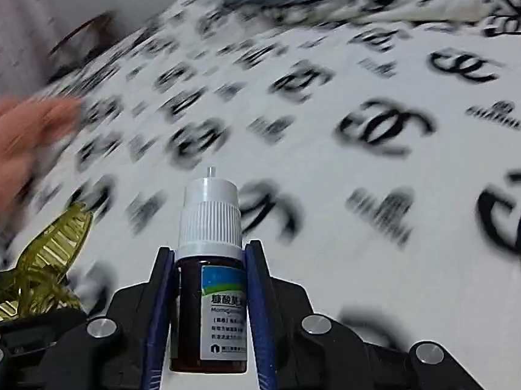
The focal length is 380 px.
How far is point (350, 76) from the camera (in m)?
0.494
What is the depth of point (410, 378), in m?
0.064
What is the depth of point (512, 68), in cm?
34.2
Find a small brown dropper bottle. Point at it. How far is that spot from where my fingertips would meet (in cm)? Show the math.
Where the fingertips would meet: at (214, 270), depth ≈ 12.9 cm
Small brown dropper bottle: at (212, 305), depth ≈ 10.4 cm
Ahead = object depth − fingertip depth = 10.4 − 12.9 = -2.5 cm
Right of the fingertips ≈ -0.1 cm
Down from the fingertips ≈ 0.4 cm
Straight-line distance = √(ahead² + right² + down²) = √((-2.5)² + (-0.1)² + 0.4²) = 2.5 cm
